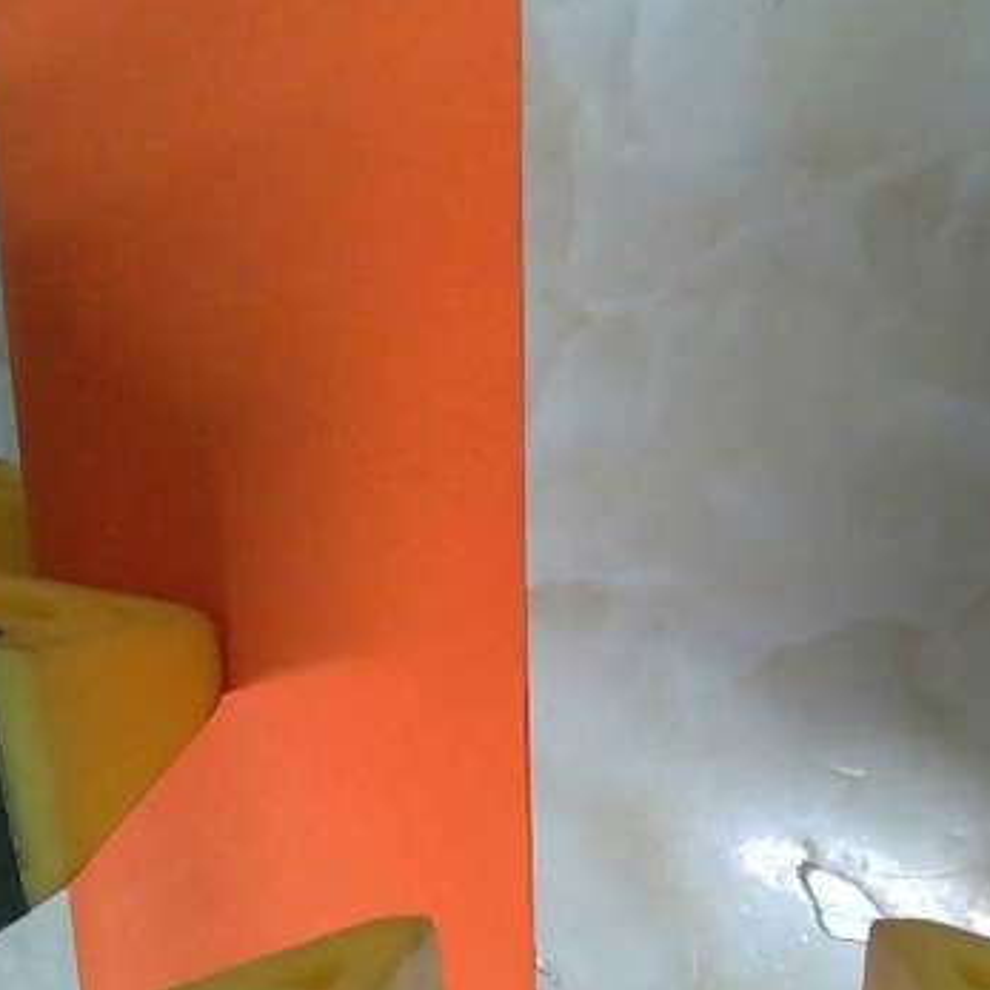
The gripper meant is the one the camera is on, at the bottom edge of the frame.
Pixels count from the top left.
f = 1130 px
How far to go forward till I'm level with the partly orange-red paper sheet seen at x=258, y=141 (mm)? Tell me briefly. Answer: Around 87 millimetres forward.
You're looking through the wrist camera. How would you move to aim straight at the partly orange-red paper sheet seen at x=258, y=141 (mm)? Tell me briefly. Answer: Just 52 millimetres left and 57 millimetres up.
